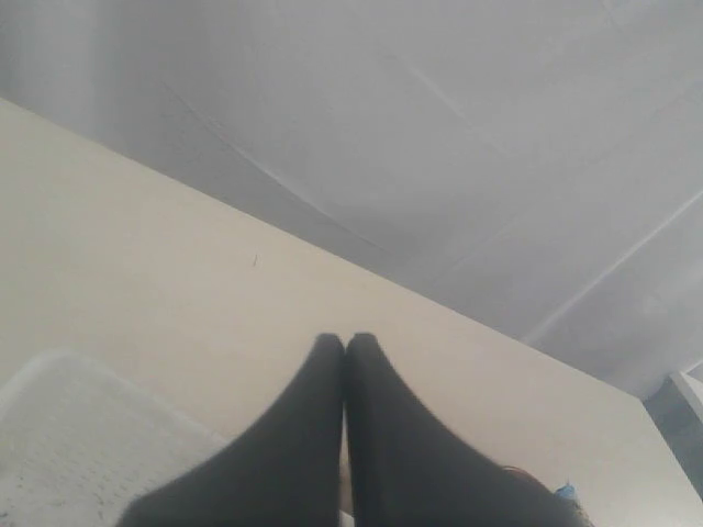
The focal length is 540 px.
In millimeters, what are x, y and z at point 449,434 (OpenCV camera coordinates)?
(13, 26, 73)

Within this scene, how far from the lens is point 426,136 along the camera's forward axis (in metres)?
0.866

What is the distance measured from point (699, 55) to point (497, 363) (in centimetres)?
57.3

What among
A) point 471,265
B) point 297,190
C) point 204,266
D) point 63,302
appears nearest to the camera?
point 63,302

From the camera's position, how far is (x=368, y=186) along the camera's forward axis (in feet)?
2.976

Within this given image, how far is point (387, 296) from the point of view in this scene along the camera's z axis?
716mm

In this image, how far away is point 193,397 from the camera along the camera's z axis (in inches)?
16.43

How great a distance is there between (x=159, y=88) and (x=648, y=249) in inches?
37.84

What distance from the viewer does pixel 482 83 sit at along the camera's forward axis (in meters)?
0.823

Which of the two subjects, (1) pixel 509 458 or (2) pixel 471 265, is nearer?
(1) pixel 509 458

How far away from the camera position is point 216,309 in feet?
1.652

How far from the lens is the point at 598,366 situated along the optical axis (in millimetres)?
1315

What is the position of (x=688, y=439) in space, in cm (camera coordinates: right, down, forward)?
(81.9, 48.5, 132.2)

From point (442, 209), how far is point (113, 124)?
0.546m

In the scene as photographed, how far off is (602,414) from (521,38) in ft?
1.977

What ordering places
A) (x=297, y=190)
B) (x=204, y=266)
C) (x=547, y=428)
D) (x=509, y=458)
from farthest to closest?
(x=297, y=190) → (x=547, y=428) → (x=509, y=458) → (x=204, y=266)

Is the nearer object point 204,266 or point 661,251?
point 204,266

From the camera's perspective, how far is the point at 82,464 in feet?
0.991

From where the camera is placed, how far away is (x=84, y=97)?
29.06 inches

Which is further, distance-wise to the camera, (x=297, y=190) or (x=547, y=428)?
(x=297, y=190)

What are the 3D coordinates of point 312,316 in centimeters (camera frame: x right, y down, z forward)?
(-4.1, 8.4, 58.4)

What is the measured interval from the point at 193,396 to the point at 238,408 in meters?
0.039

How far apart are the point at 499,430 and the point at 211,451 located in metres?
0.452
